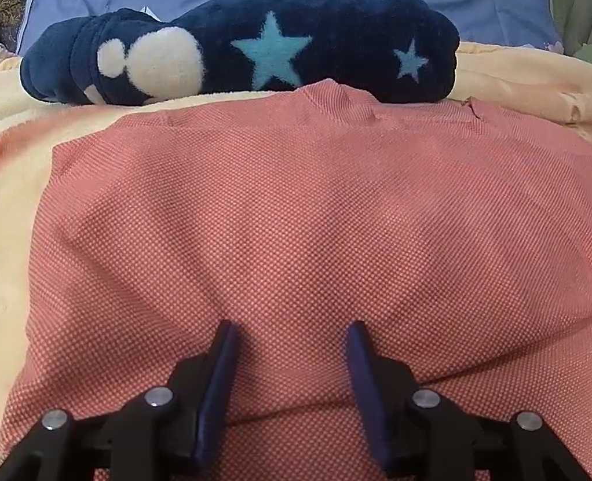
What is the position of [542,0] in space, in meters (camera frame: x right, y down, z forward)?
(0.761, -0.726, 0.673)

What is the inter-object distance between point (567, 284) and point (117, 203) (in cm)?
18.5

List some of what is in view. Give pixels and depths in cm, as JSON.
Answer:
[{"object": "shirt", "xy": [348, 245], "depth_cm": 11.8}]

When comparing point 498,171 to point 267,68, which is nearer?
point 498,171

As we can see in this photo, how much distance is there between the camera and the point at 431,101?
22.5cm

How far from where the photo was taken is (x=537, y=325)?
0.340ft

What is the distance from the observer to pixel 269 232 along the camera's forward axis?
11.9cm

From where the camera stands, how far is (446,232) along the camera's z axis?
12.5 cm

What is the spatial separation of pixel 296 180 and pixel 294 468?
10.1cm

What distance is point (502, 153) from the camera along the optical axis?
0.169 meters

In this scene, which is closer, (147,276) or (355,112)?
(147,276)

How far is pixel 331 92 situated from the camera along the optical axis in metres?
0.191

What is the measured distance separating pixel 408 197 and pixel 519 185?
0.230ft

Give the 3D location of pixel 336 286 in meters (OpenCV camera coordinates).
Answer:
(0.013, 0.014, 0.110)

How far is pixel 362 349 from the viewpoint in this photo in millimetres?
93

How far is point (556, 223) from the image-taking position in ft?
0.443

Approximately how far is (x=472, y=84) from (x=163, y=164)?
37.2 centimetres

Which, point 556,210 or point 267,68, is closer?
point 556,210
